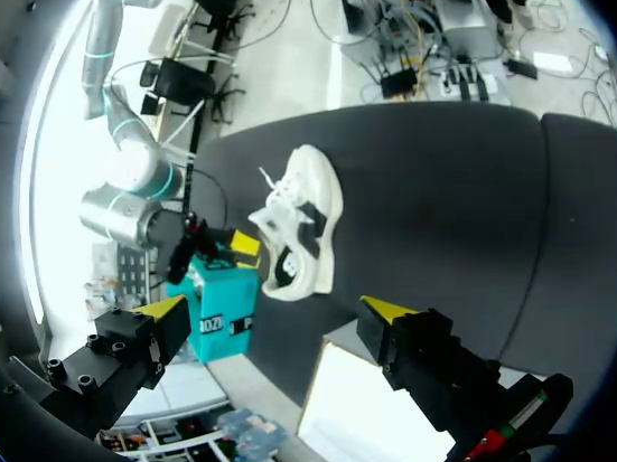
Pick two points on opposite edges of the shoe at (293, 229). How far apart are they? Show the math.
Actual size: about 27.9 cm
Opposite edges: (284, 300), (304, 146)
Size in pixels = sqrt((304 - 284)^2 + (300 - 146)^2) = 155 px
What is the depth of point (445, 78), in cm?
69.5
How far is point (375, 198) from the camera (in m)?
0.364
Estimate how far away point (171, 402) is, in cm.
198.9
